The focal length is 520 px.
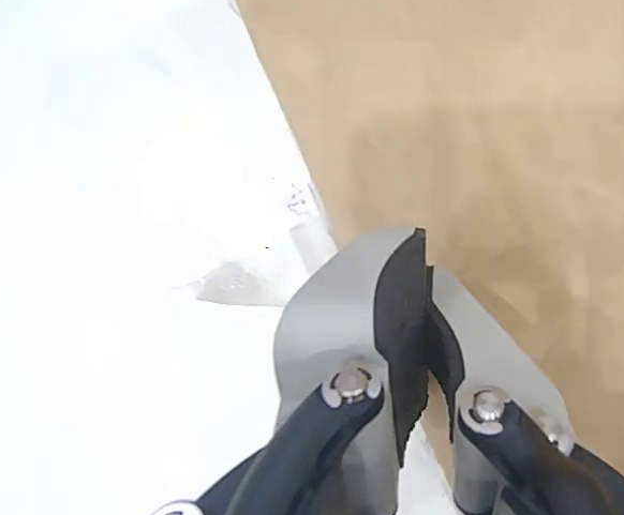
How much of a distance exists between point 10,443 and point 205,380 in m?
0.14

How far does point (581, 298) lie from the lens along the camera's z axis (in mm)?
127

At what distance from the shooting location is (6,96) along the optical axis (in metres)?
0.34

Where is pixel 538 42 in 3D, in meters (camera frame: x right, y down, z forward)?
(0.057, -0.056, 0.123)

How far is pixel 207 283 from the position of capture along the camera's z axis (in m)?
0.32

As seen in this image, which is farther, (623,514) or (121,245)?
(121,245)

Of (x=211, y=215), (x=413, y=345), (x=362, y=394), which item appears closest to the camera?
(x=362, y=394)

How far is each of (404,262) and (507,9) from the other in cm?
7.2

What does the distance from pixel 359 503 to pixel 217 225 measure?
238 millimetres

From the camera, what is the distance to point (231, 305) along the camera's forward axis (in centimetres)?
31.9

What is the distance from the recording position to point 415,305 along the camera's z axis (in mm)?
115

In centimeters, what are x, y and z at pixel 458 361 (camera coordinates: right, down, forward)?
(3.0, 2.2, 10.3)

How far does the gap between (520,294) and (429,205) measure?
3.5cm

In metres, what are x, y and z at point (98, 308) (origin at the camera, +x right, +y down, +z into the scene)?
(-0.126, 0.031, 0.336)

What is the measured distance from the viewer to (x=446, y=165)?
0.13 metres

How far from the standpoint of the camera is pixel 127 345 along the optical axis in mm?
335

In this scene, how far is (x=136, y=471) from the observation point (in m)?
0.34

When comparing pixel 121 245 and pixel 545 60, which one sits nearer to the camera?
pixel 545 60

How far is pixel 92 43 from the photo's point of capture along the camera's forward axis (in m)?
0.32

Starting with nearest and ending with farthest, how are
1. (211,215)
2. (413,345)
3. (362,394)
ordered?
(362,394), (413,345), (211,215)

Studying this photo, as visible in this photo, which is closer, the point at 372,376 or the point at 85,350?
the point at 372,376

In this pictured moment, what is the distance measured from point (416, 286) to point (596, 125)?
0.216 feet

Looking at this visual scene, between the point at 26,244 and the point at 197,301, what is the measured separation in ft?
0.36
